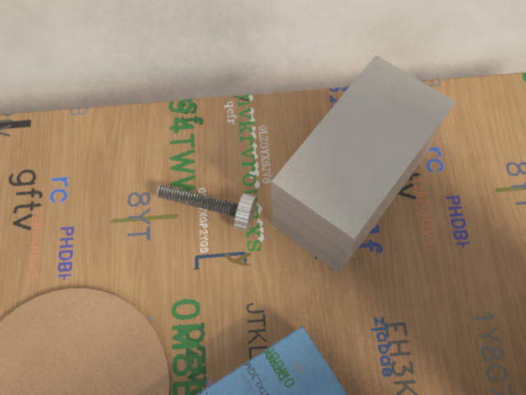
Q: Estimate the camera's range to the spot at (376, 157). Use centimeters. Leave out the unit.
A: 23.9
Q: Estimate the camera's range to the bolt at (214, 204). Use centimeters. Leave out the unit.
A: 28.5
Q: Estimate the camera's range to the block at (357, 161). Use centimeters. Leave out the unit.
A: 23.8
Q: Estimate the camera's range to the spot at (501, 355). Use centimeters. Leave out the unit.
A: 26.5
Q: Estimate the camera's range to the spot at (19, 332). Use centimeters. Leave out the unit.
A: 27.2
